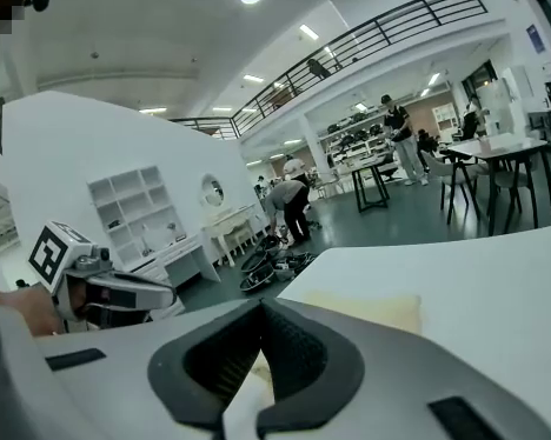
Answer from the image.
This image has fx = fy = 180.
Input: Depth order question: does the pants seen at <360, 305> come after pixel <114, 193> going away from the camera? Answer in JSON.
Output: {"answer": false}
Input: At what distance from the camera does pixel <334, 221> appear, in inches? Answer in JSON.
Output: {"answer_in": 118.0}
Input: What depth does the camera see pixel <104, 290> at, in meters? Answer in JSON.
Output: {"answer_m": 0.154}
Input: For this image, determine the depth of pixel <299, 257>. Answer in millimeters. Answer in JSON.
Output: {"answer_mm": 2095}
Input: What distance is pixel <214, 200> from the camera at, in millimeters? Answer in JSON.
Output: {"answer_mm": 3125}
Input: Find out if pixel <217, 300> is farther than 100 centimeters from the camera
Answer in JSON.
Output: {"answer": true}
